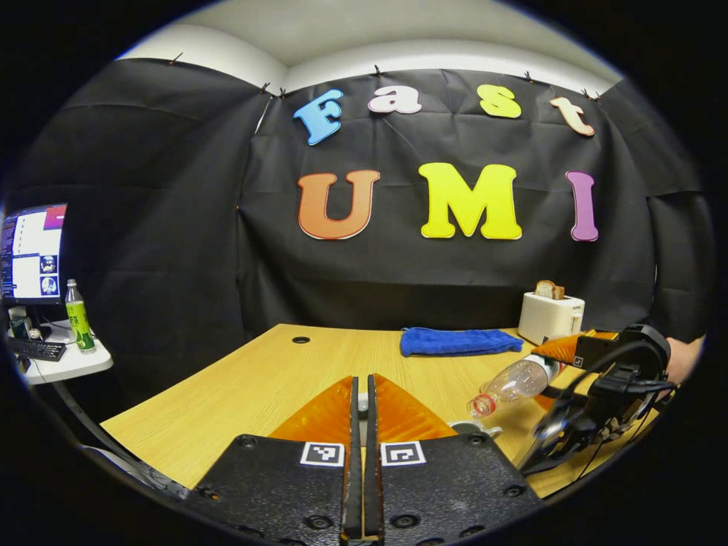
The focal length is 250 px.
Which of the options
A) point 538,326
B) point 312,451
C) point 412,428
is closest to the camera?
point 312,451

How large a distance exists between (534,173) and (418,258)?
0.57 m

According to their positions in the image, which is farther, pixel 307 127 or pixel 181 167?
pixel 307 127

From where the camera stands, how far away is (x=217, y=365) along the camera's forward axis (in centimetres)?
41.6

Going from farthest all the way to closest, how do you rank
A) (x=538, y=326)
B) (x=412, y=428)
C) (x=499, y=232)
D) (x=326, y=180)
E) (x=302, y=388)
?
(x=326, y=180) → (x=499, y=232) → (x=538, y=326) → (x=302, y=388) → (x=412, y=428)

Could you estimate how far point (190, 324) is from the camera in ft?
2.13

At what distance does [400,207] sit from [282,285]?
0.52 metres

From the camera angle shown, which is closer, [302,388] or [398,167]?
[302,388]

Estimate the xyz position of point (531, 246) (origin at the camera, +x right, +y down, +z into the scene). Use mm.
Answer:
(545, -101, 652)

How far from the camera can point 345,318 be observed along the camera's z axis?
0.79 meters

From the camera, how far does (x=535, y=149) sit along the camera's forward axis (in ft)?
2.07

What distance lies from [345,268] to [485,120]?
0.85 meters

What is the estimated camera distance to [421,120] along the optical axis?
739 mm

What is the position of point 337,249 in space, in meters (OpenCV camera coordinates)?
(-0.086, -0.089, 0.788)

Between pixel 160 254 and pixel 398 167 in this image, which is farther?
pixel 398 167

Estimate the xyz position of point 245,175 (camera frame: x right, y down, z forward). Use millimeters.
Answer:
(-496, -466, 854)

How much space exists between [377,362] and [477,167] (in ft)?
2.46

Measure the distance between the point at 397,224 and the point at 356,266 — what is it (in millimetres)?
202

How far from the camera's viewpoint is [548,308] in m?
0.50

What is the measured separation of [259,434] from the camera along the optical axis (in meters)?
0.23

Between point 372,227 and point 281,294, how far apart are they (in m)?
0.42

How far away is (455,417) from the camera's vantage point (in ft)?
0.97

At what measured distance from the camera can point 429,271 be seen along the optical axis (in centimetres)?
72.0
